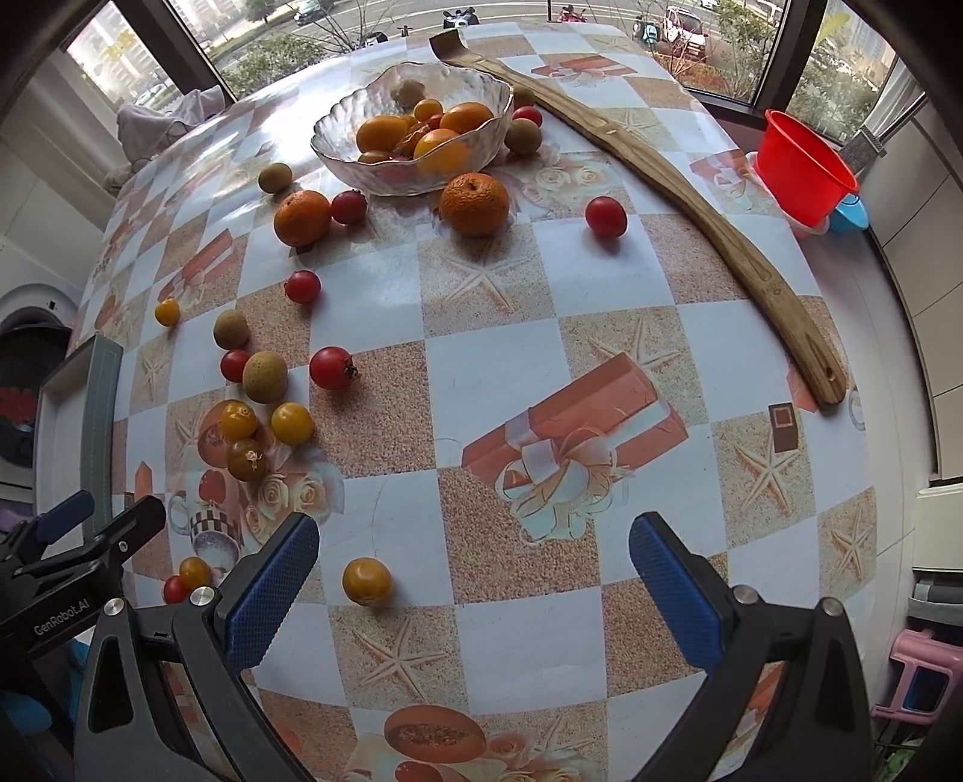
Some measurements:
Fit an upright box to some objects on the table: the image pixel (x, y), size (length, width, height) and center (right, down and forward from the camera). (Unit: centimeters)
- red cherry tomato: [607, 218]; [2.0, 2.0, 2.0]; [6.8, -9.2, 17.9] cm
- red cherry tomato: [331, 368]; [2.2, 2.0, 1.8]; [-7.1, -1.0, 17.2] cm
- red cherry tomato: [303, 286]; [1.8, 1.6, 1.6]; [-10.0, -5.9, 19.0] cm

